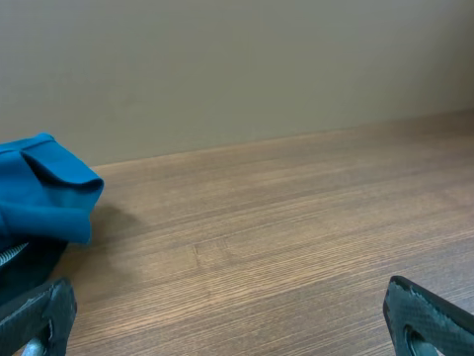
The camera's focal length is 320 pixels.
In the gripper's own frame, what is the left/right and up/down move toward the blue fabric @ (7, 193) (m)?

Move the gripper 0.198 m to the left and 0.062 m down.

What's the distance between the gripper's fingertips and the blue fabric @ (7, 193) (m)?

0.270 m from the fingertips.

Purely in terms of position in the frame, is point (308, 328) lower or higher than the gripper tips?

Point (308, 328) is lower in the frame.

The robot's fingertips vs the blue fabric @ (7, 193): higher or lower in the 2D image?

In the 2D image, the robot's fingertips appear lower than the blue fabric @ (7, 193).

